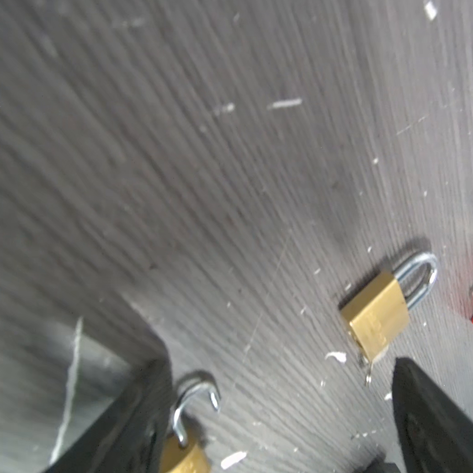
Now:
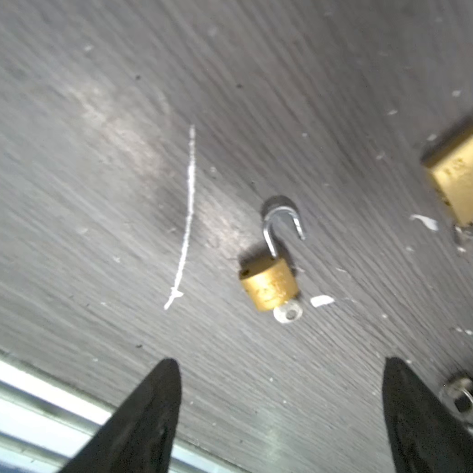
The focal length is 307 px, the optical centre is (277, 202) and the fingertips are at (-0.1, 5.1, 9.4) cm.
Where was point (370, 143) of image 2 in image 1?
[295, 300]
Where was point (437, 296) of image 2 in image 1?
[342, 415]
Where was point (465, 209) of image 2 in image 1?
[372, 347]
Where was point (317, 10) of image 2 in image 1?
[253, 187]
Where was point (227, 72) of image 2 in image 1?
[139, 253]
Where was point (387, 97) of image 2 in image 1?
[313, 258]
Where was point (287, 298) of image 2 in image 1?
out of view
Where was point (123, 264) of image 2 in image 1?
out of view
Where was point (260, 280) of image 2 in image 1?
out of view
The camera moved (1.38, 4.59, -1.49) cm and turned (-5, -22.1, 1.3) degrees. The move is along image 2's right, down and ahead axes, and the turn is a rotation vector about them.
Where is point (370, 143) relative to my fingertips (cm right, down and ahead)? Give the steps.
In image 1: (295, 300)
Lens distortion: small
With the camera's turn undone = (295, 300) rotated by (5, 22.1, -1.3) degrees = (423, 278)
Shift in y = 278 − 143 = 135 px
Pixels from centre = 278 − 202 = 76 px
Depth = (focal length × move down − pixels from centre × move ahead) / shift = (307 × 4.59 − 76 × (-1.49)) / 135 = (1409.13 − (-113.24)) / 135 = 1522.37 / 135 = 11.3 cm
Right of the camera ≈ 3.4 cm
Down from the camera ≈ -2.0 cm
From the fingertips = (right, down, depth) − fingertips = (3.4, -2.0, 11.3) − (-0.1, 5.1, 9.4) = (3.5, -7.1, 1.9) cm
Between the fingers? no
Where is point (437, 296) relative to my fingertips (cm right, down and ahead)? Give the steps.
In image 1: (342, 415)
Lens distortion: small
With the camera's turn undone = (342, 415) rotated by (5, 22.1, -1.3) degrees = (481, 407)
Shift in y = 407 − 296 = 111 px
Pixels from centre = 407 − 202 = 205 px
Depth = (focal length × move down − pixels from centre × move ahead) / shift = (307 × 4.59 − 205 × (-1.49)) / 111 = (1409.13 − (-305.45)) / 111 = 1714.58 / 111 = 15.4 cm
Right of the camera ≈ 7.9 cm
Down from the camera ≈ 4.5 cm
From the fingertips = (right, down, depth) − fingertips = (7.9, 4.5, 15.4) − (-0.1, 5.1, 9.4) = (8.0, -0.6, 6.0) cm
Between the fingers? no
